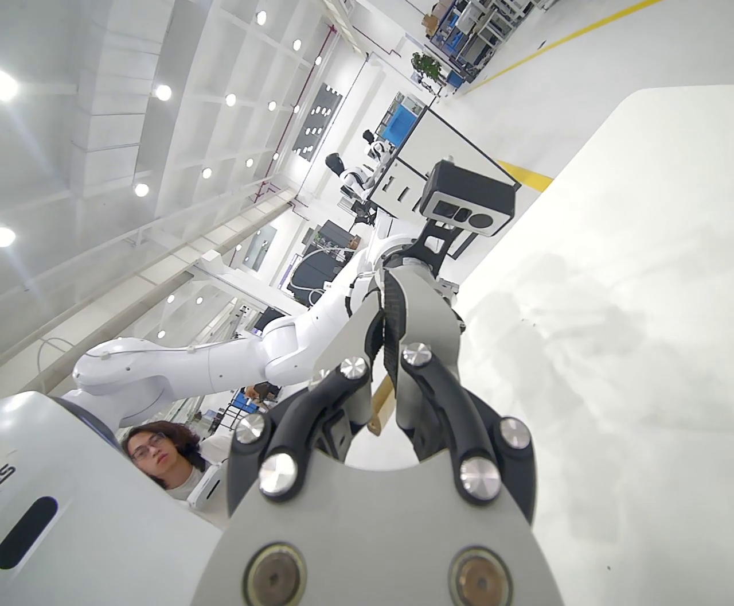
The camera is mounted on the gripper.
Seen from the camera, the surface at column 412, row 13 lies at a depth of 174.5 inches.
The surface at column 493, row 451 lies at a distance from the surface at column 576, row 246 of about 15.7 inches.
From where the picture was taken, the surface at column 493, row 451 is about 2.4 inches away.
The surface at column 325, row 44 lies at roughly 207.8 inches from the camera.
